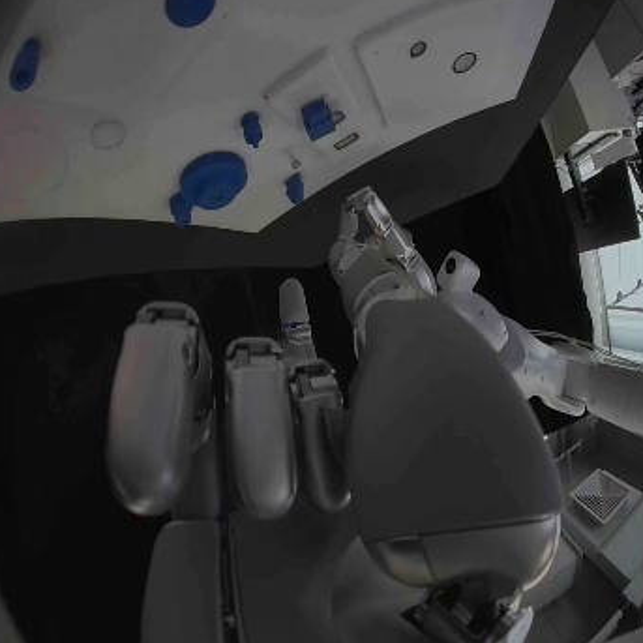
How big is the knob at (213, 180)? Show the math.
Real size ≈ 4.3 cm
Edge pixels: (213, 152), (213, 209)
Size in pixels = 209 - 152 = 57 px
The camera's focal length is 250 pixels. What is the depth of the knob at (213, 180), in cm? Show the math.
Distance = focal length × real size / size in pixels = 250 × 4.3 / 57 = 18.9 cm
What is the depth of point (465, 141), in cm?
30.5
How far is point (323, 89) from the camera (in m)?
0.146
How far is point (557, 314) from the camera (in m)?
1.115
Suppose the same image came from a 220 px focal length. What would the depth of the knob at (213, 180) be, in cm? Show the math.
Distance = focal length × real size / size in pixels = 220 × 4.3 / 57 = 16.6 cm
